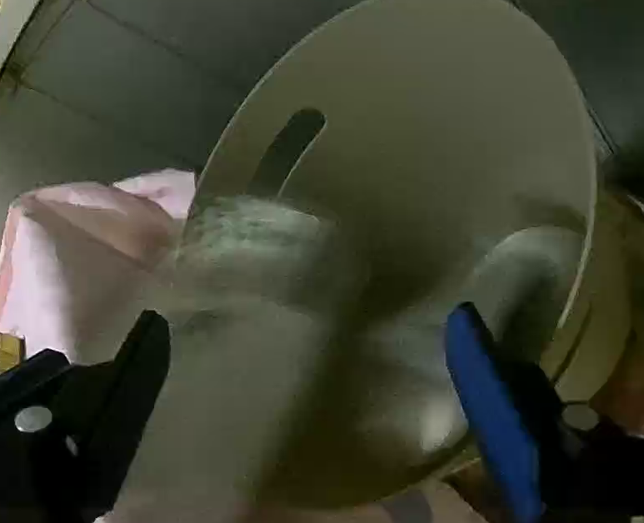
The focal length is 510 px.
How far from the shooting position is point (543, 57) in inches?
5.69

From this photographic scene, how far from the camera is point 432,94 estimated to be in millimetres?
231

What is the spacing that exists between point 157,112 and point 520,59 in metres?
0.663

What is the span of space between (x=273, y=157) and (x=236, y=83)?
33.5 cm

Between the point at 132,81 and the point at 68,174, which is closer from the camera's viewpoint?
the point at 132,81

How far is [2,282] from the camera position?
44.4 centimetres

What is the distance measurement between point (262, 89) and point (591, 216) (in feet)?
0.644

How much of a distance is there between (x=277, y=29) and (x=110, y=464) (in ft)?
1.464

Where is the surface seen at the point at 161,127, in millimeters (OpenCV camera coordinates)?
(-260, -213, 777)

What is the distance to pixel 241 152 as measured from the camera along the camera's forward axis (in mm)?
277

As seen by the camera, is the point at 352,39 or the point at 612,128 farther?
the point at 612,128

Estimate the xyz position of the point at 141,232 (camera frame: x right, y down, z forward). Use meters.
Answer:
(-0.181, -0.026, 0.491)

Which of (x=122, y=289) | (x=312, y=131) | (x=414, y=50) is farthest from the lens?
(x=122, y=289)

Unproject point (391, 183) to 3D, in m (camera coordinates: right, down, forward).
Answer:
(0.039, -0.043, 0.280)

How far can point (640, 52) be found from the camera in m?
0.326

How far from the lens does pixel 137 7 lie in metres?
0.455

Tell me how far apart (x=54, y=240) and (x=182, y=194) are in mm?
169

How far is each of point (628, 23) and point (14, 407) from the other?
415 millimetres

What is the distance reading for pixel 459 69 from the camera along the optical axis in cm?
20.5

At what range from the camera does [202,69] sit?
559mm

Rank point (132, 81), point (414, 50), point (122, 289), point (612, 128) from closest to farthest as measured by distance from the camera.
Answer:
point (414, 50), point (122, 289), point (612, 128), point (132, 81)

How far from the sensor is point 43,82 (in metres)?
0.718

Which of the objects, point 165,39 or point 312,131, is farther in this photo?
point 165,39
